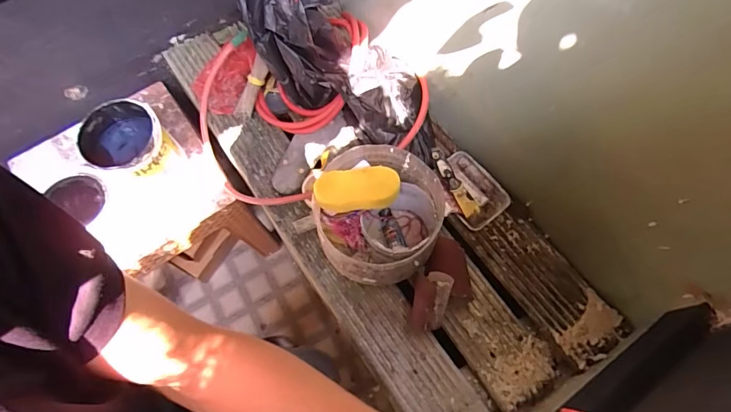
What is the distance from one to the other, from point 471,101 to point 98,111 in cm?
85.4

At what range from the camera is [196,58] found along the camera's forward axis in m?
1.219

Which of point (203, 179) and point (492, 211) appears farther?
point (203, 179)

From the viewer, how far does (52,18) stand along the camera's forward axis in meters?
0.967

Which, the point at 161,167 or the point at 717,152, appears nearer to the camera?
the point at 717,152

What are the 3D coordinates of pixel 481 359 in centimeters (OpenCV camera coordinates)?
(24.3, 32.0, 90.5)

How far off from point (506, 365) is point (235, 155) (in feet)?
2.603

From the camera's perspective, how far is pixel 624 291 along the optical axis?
86.2cm

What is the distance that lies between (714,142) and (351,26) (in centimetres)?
84.6

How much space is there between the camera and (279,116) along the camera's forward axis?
1.122 m

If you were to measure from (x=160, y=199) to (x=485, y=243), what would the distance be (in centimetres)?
80.4

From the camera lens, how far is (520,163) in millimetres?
939

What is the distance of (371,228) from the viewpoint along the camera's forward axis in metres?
0.951

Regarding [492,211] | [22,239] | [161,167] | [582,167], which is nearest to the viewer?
[22,239]

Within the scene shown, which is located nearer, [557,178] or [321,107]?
[557,178]

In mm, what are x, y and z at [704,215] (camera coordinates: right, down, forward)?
(473, 13, 604)

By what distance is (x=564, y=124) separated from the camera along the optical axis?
2.462 feet

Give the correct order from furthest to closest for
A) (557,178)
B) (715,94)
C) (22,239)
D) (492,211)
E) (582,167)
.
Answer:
(492,211) → (557,178) → (582,167) → (715,94) → (22,239)

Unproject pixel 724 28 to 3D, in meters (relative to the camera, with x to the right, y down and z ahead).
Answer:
(0.381, -0.188, 0.459)

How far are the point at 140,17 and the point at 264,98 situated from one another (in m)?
0.345

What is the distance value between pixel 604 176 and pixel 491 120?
10.61 inches

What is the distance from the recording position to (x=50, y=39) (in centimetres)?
101.0

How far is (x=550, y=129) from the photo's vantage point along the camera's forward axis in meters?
0.792
